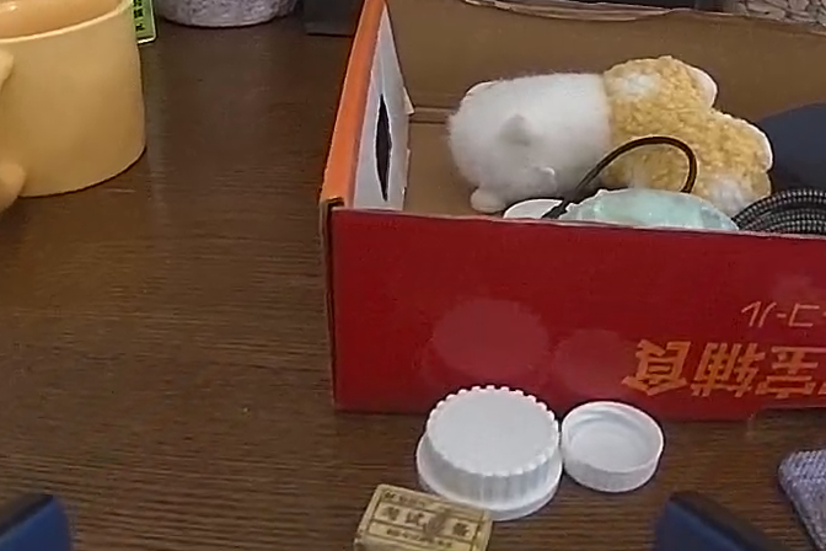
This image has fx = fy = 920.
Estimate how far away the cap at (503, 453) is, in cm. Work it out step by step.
True size ≈ 3.9 cm
Edges: (428, 422), (559, 476)
Size in pixels = √((559 - 428)² + (476 - 422)²) = 142 px
Distance = focal length · true size / size in pixels = 920 · 3.9 / 142 = 25.3 cm
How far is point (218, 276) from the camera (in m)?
0.345
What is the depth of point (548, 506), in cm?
24.4
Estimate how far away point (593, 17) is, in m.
0.425
